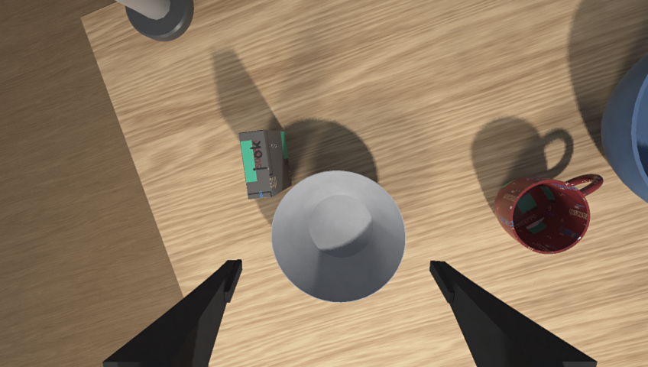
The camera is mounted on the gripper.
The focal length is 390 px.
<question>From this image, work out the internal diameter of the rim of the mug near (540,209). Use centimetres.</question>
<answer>7.9</answer>
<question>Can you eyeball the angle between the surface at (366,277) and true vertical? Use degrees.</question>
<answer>30</answer>
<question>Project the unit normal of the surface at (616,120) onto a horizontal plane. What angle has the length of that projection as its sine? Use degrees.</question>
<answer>81</answer>
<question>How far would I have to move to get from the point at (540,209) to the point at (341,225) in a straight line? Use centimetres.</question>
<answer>26.3</answer>
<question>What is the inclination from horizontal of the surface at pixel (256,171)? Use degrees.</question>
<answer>0</answer>
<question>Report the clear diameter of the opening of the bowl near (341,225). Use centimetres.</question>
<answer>16.4</answer>
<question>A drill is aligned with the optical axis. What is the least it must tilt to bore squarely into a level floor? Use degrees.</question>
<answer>9</answer>
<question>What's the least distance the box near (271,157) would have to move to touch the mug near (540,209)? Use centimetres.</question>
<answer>26.8</answer>
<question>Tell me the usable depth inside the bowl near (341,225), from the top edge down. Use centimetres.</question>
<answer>6.4</answer>
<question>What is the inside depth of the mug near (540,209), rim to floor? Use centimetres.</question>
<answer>7.8</answer>
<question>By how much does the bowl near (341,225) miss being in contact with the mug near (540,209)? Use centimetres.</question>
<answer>11.7</answer>
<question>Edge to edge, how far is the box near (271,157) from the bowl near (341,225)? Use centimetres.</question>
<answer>0.6</answer>
